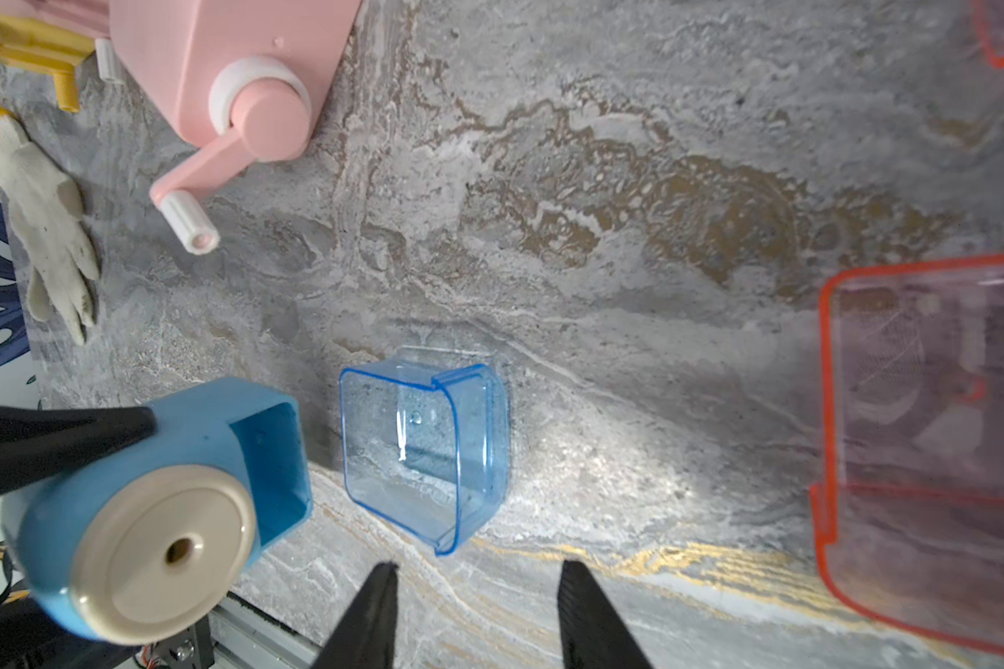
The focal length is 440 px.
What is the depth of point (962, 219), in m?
0.089
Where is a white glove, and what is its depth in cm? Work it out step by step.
Position in the image: (40, 196)
Endpoints: (15, 119), (80, 344)
Span in the image = sqrt((80 - 15)**2 + (344 - 119)**2) = 234 px
Physical span ~ 20.0 cm
Distance from the camera = focal length * physical span / span in the image = 440 * 20.0 / 234 = 37.6 cm
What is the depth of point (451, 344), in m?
0.166
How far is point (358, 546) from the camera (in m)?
0.213
